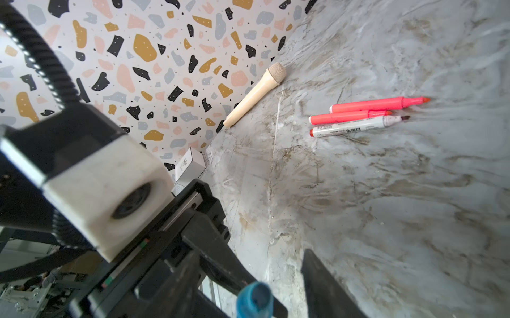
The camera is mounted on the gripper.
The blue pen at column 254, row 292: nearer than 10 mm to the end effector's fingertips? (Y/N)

N

